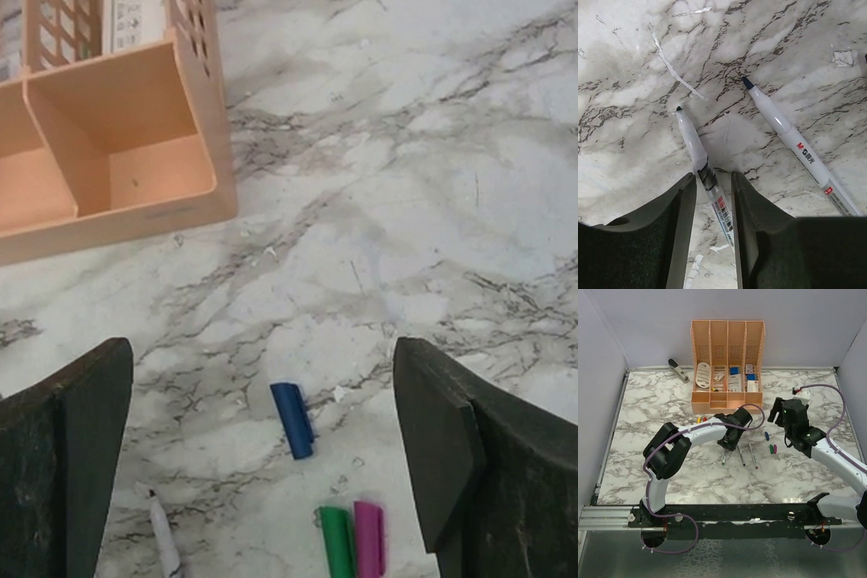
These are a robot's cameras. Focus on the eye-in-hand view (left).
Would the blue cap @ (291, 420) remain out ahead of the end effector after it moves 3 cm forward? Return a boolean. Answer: True
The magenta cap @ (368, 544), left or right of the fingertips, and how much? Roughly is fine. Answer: Right: 5 cm.
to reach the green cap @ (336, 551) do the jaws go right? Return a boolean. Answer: True
